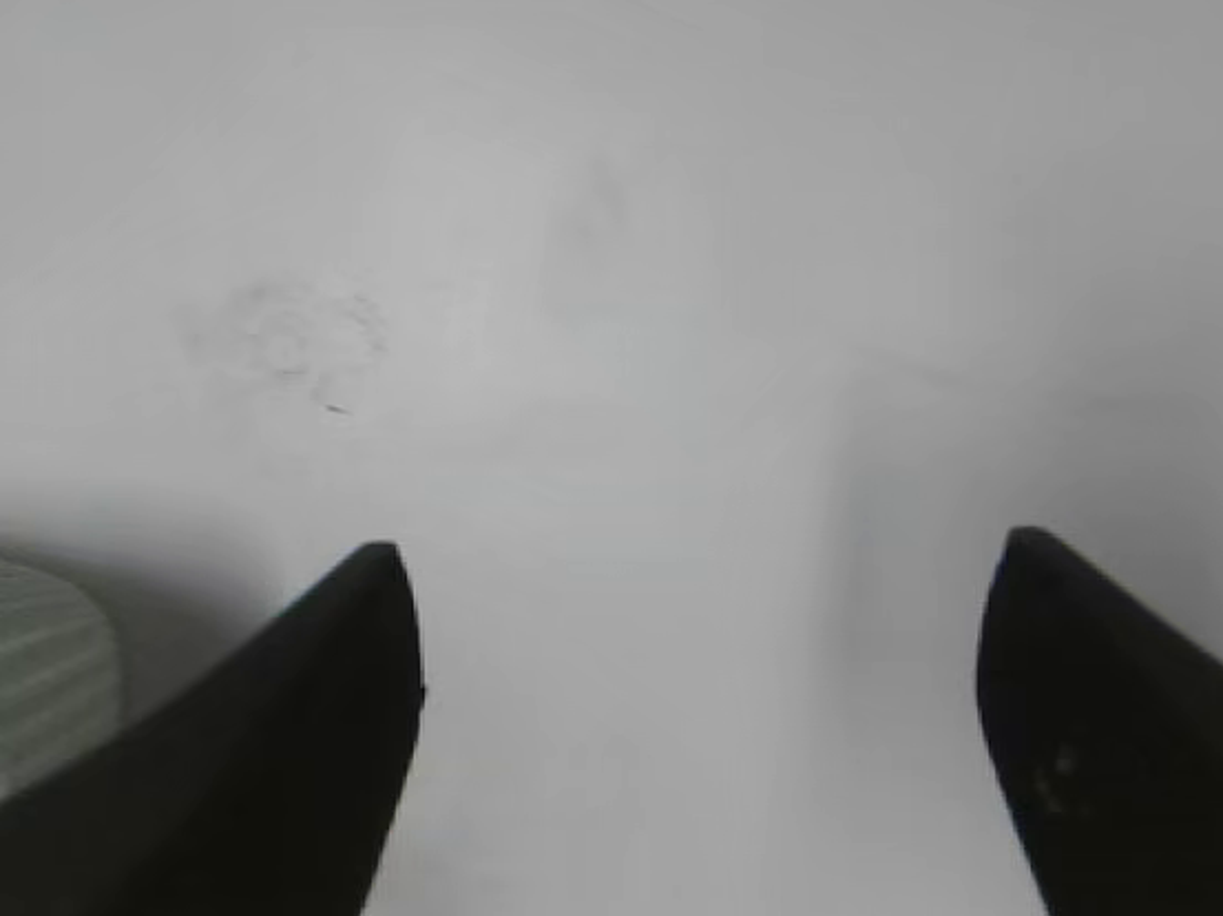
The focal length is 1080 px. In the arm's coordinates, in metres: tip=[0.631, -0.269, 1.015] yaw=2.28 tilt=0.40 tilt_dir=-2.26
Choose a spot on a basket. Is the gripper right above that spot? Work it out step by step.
Basket: at (45, 664)
Going straight down, the gripper lands at: (739, 454)
Error right in the picture ~ -0.212 m
Error up in the picture ~ -0.061 m
Picture right, in the arm's axes = (cos(yaw), sin(yaw)) = (cos(2.28), sin(2.28)) = (-0.651, 0.759)
Picture up, in the arm's axes = (-sin(yaw), cos(yaw)) = (-0.759, -0.651)
Move = error right * picture right + error up * picture up = -0.212 * (-0.651, 0.759) + (-0.061) * (-0.759, -0.651) = (0.184, -0.121) m
New position = tip + move = (0.631, -0.269) + (0.184, -0.121) = (0.815, -0.390) m
Distance to move = sqrt(0.184**2 + (-0.121)**2) = 0.220 m
Lined up (within 0.02 m)? 0.220 >= 0.02, so no
